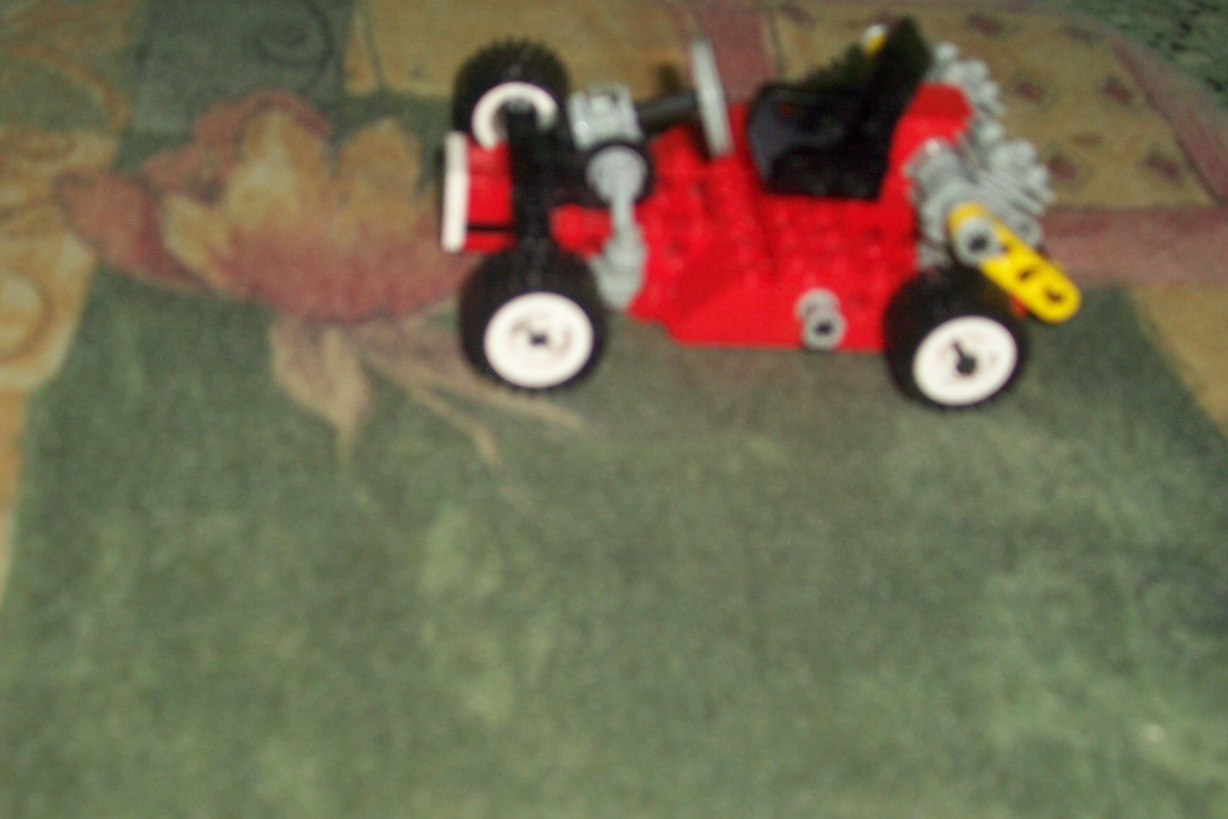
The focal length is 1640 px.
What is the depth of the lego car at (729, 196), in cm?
29.9
